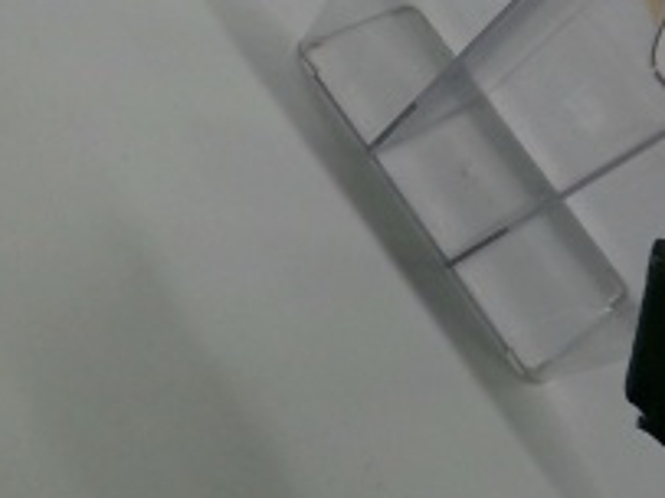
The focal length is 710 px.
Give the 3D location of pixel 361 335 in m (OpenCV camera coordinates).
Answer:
(0.007, 0.024, 0.199)

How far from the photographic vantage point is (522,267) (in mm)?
235

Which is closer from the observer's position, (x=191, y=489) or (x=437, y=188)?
(x=191, y=489)

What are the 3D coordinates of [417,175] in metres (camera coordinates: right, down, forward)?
(0.026, -0.023, 0.230)

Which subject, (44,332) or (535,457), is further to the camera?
(535,457)

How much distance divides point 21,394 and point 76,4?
113 mm

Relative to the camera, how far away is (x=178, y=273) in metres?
0.182

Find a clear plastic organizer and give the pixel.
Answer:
(565, 139)

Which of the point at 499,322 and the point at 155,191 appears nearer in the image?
the point at 155,191

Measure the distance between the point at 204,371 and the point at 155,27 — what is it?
0.341 ft

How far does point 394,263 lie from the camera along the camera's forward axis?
0.698 ft

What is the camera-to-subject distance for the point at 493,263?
22.9 cm

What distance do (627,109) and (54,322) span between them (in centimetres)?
14.9

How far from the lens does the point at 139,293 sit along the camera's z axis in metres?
0.175

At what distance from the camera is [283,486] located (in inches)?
6.85

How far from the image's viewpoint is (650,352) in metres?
0.093

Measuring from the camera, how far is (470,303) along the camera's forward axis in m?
0.220

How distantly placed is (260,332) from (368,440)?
3.9 cm
